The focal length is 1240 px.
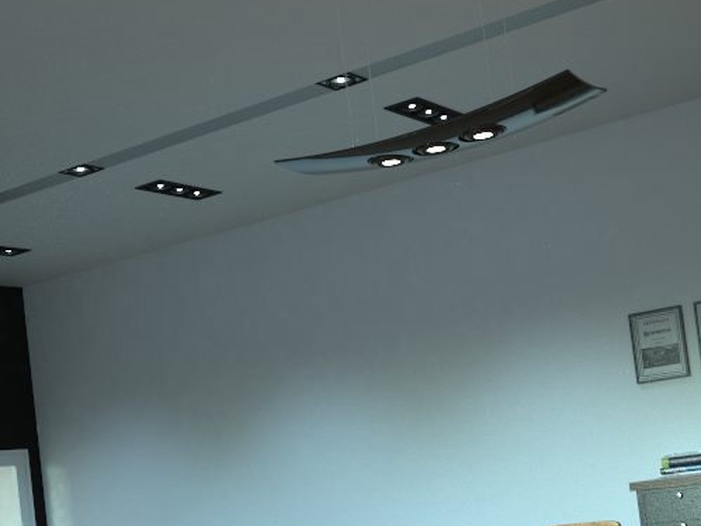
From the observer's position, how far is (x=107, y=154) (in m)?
8.23

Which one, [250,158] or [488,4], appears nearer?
[488,4]

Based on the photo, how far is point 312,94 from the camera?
7.51 meters

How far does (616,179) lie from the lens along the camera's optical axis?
8670 mm

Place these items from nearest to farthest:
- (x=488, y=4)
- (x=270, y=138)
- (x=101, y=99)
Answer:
1. (x=488, y=4)
2. (x=101, y=99)
3. (x=270, y=138)

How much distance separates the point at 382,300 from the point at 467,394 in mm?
1058

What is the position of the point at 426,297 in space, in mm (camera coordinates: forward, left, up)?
(9510, -578, -262)

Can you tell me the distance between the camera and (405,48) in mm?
6892

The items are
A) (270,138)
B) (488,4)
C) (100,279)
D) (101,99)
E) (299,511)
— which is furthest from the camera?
(100,279)

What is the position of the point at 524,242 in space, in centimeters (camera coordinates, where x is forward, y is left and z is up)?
(905, -126, 15)

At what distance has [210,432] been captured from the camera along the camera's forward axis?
10.7 metres

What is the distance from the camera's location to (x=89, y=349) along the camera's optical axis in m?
11.6

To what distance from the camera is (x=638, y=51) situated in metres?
7.32

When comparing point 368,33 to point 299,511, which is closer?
point 368,33

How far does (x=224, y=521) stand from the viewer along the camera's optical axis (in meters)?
10.5

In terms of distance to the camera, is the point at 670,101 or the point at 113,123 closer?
the point at 113,123

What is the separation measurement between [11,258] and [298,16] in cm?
542

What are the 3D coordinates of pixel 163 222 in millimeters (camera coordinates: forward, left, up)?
(10239, 1492, 307)

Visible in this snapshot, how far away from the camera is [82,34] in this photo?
626cm

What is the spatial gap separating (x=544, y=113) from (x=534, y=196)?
16.0ft

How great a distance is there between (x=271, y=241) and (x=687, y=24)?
14.6ft

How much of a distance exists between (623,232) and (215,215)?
3363 millimetres

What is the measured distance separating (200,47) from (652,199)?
3.47 metres
